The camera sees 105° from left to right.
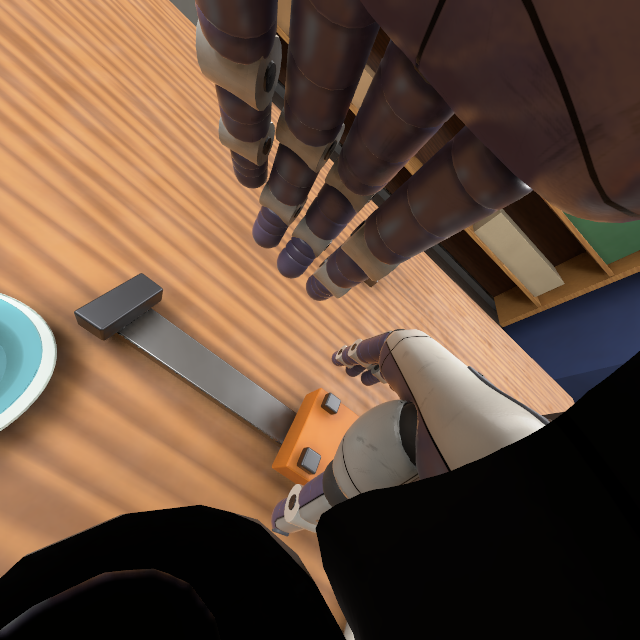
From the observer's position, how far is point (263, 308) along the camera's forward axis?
32.0 centimetres

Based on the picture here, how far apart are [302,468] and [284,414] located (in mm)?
65

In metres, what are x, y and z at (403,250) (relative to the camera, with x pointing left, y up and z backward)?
(-0.022, 0.018, -0.063)

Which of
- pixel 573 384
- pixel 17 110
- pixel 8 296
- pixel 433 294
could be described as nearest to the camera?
pixel 8 296

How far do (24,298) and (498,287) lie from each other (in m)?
4.07

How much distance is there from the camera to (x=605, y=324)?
235.1 centimetres

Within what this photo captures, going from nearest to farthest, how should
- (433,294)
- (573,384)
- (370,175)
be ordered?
(370,175) → (433,294) → (573,384)

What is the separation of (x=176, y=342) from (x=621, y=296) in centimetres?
380.2

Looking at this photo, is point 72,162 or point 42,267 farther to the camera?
point 72,162

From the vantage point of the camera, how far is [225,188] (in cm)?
38.7

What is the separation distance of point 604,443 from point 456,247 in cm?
370.9

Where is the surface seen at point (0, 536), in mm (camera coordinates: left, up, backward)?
(186, -126, -142)

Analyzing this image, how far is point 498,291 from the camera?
10.831ft

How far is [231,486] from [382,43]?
347.5cm

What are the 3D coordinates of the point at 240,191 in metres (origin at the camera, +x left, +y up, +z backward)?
(0.132, 0.213, -0.404)

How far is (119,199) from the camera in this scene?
0.919ft

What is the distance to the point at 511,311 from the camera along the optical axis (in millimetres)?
2963

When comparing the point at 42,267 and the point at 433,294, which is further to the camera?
the point at 433,294

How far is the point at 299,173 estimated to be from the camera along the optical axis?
0.258ft

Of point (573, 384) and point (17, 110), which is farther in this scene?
point (573, 384)

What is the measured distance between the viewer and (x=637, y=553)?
0.01 metres

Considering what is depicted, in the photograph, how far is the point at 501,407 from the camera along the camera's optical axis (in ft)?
0.23

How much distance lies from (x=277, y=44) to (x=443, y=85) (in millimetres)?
43
